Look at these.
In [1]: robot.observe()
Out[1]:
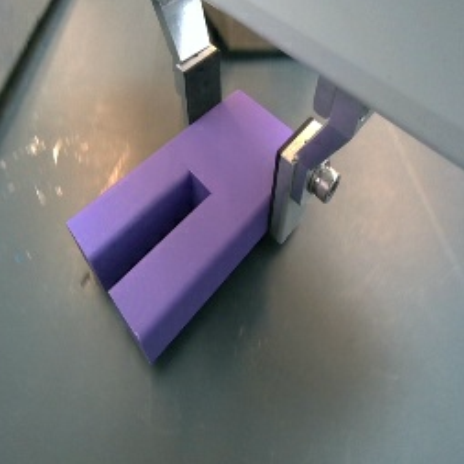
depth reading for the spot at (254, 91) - 20 cm
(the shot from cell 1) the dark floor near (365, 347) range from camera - 12 cm
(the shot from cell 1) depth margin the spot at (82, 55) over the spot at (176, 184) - 8 cm
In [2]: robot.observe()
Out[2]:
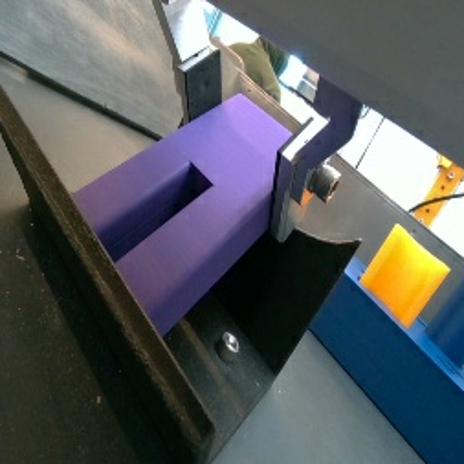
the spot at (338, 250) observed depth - 14 cm
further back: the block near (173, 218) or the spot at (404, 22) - The block near (173, 218)
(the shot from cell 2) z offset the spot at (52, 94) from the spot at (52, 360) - 16 cm
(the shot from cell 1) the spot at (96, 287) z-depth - 13 cm
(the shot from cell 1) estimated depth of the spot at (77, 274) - 13 cm
